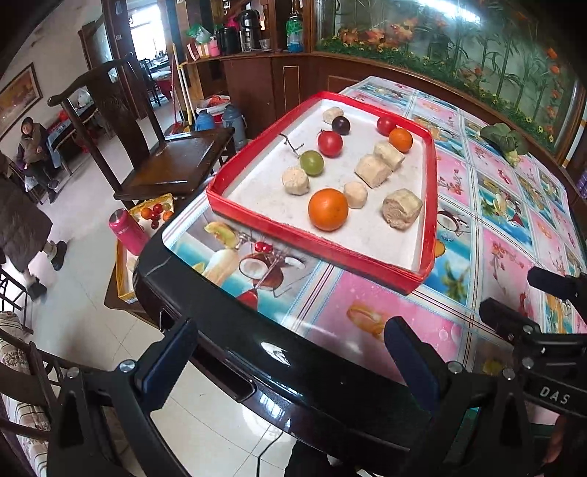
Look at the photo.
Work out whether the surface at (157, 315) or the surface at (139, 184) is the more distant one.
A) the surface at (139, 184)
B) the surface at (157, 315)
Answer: A)
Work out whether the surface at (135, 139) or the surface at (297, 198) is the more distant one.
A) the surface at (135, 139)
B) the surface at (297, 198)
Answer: A)
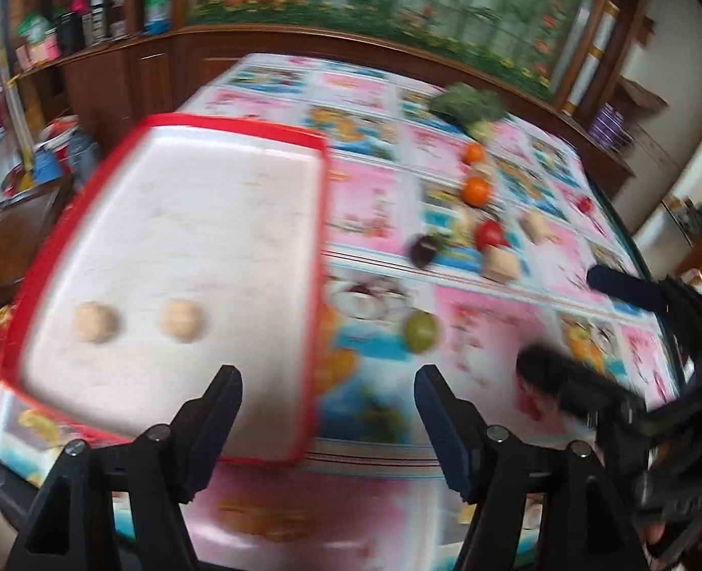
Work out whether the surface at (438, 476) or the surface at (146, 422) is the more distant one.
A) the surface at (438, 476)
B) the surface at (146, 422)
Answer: A)
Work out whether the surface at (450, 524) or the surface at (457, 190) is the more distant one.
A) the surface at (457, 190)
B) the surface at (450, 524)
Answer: A)
